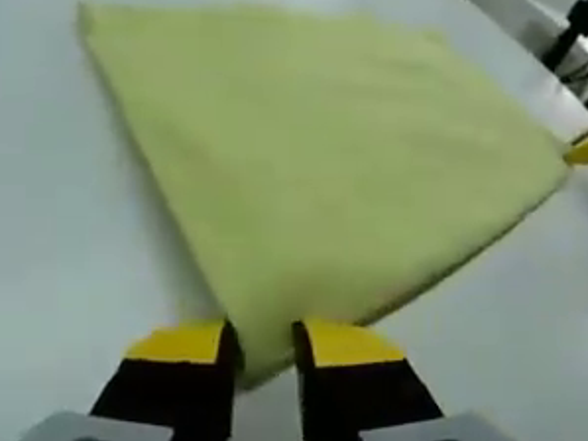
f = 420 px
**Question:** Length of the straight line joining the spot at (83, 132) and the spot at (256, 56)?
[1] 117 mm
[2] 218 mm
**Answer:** 1

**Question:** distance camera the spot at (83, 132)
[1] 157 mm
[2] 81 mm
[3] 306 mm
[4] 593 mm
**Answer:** 1

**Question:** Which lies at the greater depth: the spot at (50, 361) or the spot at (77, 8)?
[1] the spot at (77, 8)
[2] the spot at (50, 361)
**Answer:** 1

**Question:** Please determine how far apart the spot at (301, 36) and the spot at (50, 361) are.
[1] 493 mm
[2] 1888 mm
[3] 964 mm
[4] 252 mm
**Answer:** 4

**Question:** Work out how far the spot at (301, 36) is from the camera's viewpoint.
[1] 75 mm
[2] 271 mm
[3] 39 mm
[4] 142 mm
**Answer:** 2

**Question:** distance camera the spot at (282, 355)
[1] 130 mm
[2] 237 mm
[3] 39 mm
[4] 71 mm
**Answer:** 1

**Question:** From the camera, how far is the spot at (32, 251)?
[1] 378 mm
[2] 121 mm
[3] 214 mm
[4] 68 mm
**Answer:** 2

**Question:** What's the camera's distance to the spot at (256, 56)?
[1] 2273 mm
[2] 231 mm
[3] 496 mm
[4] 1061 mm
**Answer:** 2

